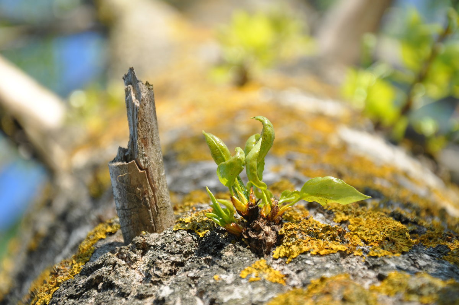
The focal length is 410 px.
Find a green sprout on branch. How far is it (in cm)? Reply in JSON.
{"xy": [266, 203], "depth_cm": 12.7}
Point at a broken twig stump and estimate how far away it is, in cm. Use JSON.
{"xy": [140, 167], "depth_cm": 12.6}
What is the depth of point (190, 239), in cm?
13.1
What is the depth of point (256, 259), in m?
0.123
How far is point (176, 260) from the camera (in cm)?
12.5
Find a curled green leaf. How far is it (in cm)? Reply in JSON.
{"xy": [258, 153], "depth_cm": 12.3}
